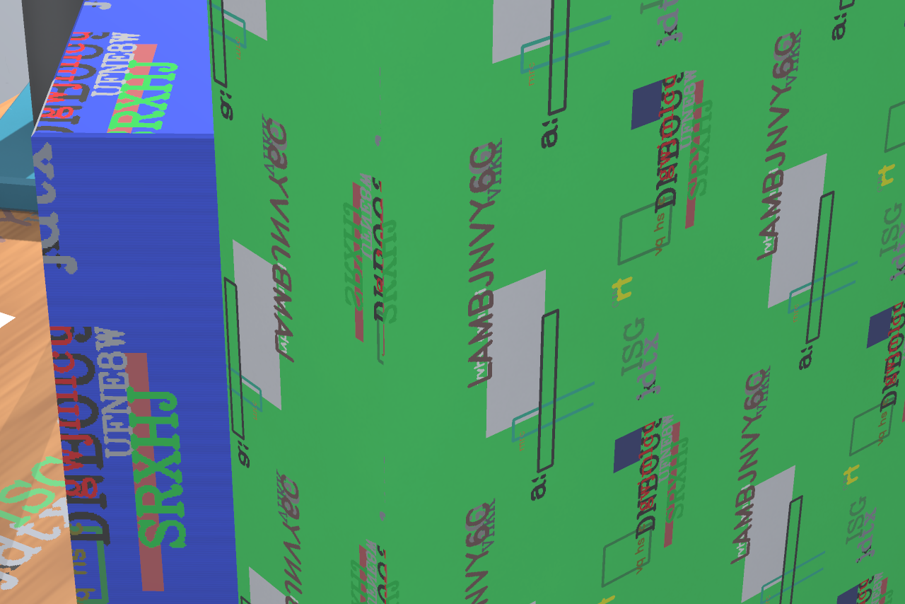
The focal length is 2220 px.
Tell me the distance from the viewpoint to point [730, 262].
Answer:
45.4 centimetres
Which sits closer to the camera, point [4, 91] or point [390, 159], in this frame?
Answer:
point [390, 159]
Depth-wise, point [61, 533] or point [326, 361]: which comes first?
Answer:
point [326, 361]
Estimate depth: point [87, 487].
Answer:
54.4 centimetres
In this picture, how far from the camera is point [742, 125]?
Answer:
43.9 centimetres
